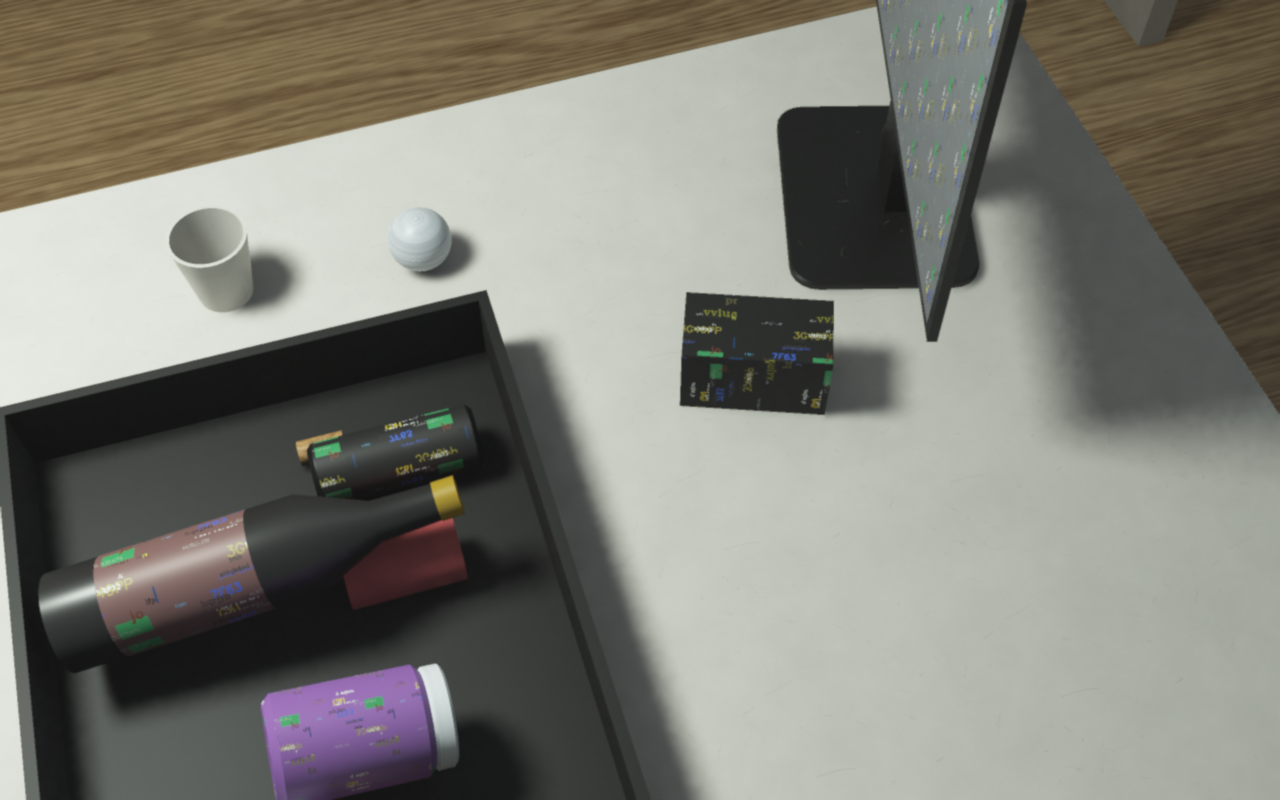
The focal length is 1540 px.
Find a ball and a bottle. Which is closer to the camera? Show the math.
Ball: pixel (419, 239), depth ≈ 133.6 cm
Bottle: pixel (223, 570), depth ≈ 108.8 cm
Comparison: 108.8 < 133.6
Closer to the camera: bottle
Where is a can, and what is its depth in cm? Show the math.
Location: (396, 454)
Endpoints: (312, 477), (478, 435)
Size in pixels = sqrt((478 - 312)^2 + (477 - 435)^2) = 171 px
True size ≈ 13.3 cm
Depth = focal length * true size / size in pixels = 1540 * 13.3 / 171 = 119.8 cm
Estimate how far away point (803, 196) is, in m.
1.42
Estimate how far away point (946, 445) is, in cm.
127.5
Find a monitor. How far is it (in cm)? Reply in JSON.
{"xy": [936, 151], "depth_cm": 111.5}
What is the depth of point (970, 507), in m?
1.24
